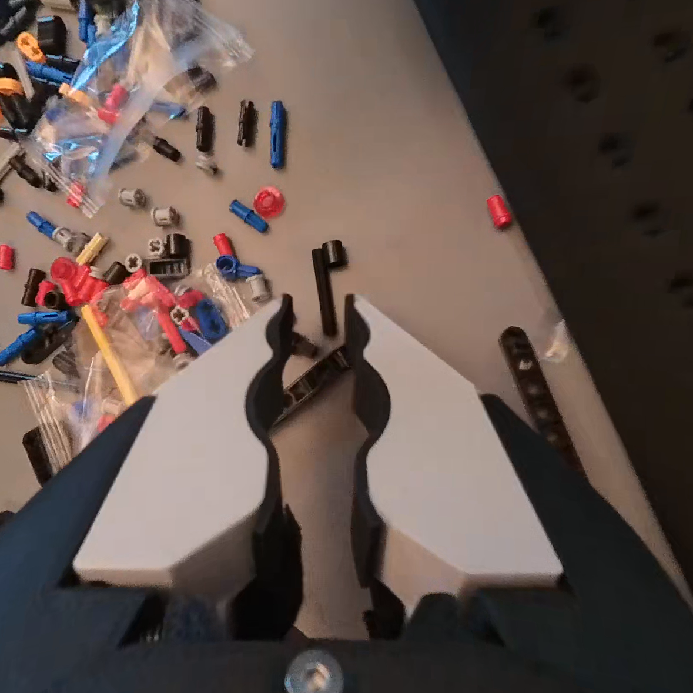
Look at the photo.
the black perforated mat seen at [670, 153] camera range (metres) = 0.136
the grey table seen at [365, 93] camera range (metres) = 0.172
the black beam seen at [314, 382] camera range (metres) = 0.163
